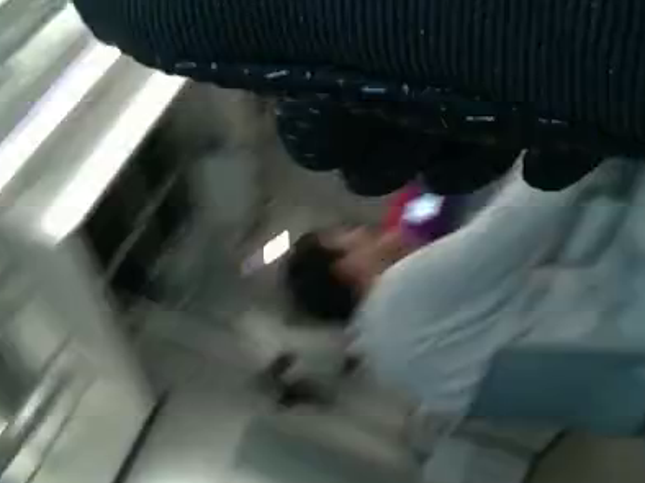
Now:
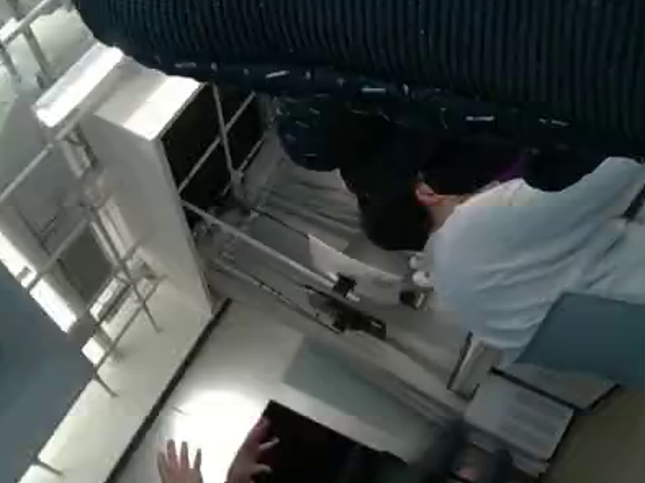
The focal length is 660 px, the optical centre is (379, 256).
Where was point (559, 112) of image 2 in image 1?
on the gripper
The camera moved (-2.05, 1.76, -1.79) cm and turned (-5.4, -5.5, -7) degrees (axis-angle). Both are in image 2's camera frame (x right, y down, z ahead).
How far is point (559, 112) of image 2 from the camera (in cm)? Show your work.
Match in image 1: it moves with the camera, so can't triangulate
Depth ≈ 7.8 cm
